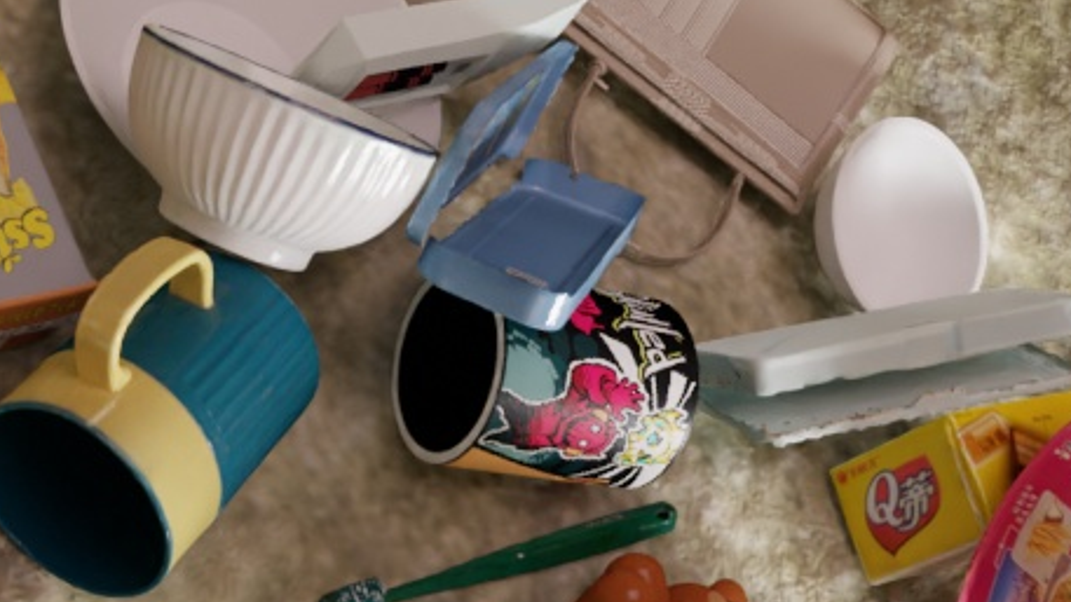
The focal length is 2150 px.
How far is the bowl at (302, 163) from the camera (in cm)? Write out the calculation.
Endpoints: (130, 70), (416, 199)
True span: about 11.6 cm
Apparent span = sqrt((416 - 130)^2 + (199 - 70)^2) = 314 px
Depth = focal length * true span / apparent span = 2150 * 11.6 / 314 = 79.4 cm
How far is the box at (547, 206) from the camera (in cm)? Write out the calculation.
Endpoints: (575, 44), (421, 275)
True span: about 11.4 cm
Apparent span = sqrt((575 - 421)^2 + (275 - 44)^2) = 278 px
Depth = focal length * true span / apparent span = 2150 * 11.4 / 278 = 88.2 cm
